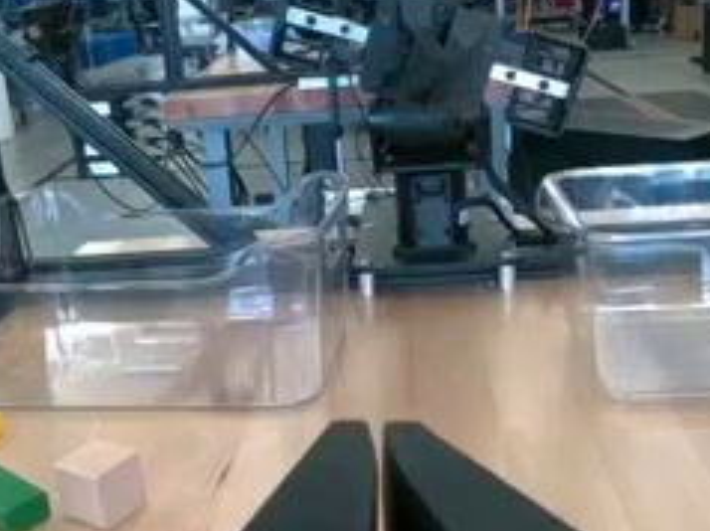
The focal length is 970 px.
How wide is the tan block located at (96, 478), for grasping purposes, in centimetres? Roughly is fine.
To fit around the tan block located at (96, 478), the fingers should spread 4 cm.
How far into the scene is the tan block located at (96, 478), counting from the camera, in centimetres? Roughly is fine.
The z-distance from the camera to the tan block located at (96, 478) is 45 cm.
